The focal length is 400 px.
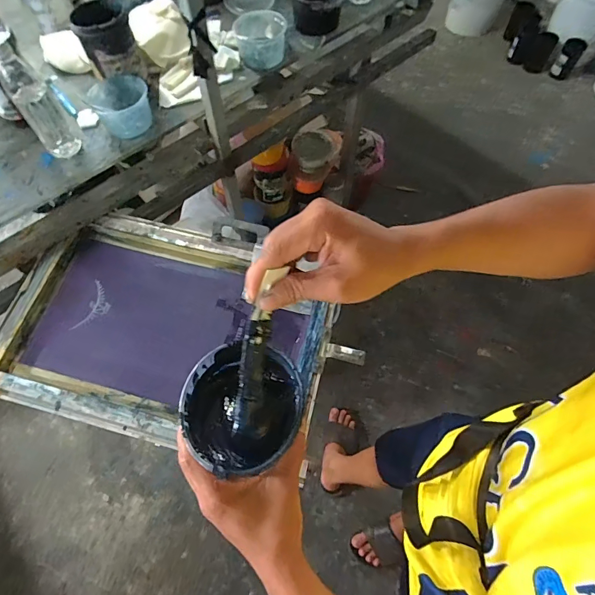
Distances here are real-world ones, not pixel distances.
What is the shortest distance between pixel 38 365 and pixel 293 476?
580 millimetres

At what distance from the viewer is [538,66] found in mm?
2041

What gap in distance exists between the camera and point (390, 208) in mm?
1755

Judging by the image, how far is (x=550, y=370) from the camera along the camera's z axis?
1.452 m

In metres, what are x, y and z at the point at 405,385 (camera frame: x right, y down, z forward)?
(0.371, 0.305, 1.423)

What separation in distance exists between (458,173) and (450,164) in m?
0.061

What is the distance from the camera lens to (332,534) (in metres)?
1.217

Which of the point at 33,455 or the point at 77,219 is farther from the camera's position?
the point at 33,455

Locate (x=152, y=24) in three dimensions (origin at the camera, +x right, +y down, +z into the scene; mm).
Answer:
(-323, -607, 838)

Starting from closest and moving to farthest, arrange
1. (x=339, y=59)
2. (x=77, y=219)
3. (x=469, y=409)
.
(x=77, y=219), (x=339, y=59), (x=469, y=409)

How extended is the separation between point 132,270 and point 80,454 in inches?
33.38

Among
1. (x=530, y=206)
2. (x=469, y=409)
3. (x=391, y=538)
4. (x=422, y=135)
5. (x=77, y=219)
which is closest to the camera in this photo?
(x=530, y=206)

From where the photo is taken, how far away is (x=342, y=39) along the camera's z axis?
941 millimetres

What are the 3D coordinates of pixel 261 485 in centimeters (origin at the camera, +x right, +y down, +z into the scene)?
(-3.3, 16.5, 35.6)

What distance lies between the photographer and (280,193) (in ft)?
4.197

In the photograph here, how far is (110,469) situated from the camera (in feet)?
4.197

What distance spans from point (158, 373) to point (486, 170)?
183.5 centimetres

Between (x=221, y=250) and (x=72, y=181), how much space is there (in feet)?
1.034

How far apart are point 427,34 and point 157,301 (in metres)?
1.009

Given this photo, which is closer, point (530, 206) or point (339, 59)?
point (530, 206)

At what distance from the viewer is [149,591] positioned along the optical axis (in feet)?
3.833

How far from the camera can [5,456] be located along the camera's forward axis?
1283mm
